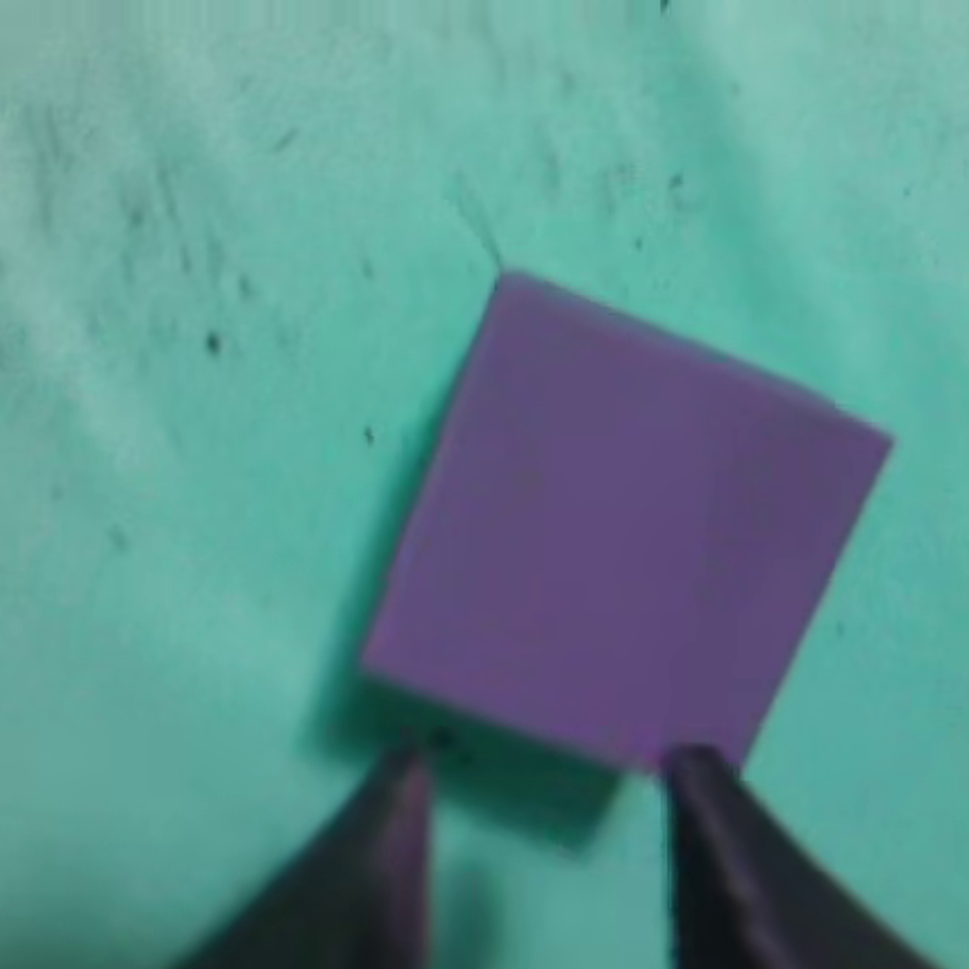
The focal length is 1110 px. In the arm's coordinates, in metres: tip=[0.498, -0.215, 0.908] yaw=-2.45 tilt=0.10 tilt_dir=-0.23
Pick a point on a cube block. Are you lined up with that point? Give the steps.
Cube block: pixel (625, 559)
Going straight down, the gripper lands at: (549, 607)
Gap right in the image ≈ 0.011 m
Gap up in the image ≈ 0.007 m
Image right, in the arm's axes = (cos(yaw), sin(yaw)) = (cos(-2.45), sin(-2.45)) = (-0.770, -0.638)
Image up, in the arm's axes = (-sin(yaw), cos(yaw)) = (0.638, -0.770)
Move = gap right × image right + gap up × image up = 0.011 × (-0.770, -0.638) + 0.007 × (0.638, -0.770) = (-0.004, -0.012) m
New position = tip + move = (0.498, -0.215) + (-0.004, -0.012) = (0.494, -0.227) m
Distance to move = √((-0.004)² + (-0.012)²) = 0.013 m
Lined up (within 0.02 m)? 0.013 < 0.02, so yes
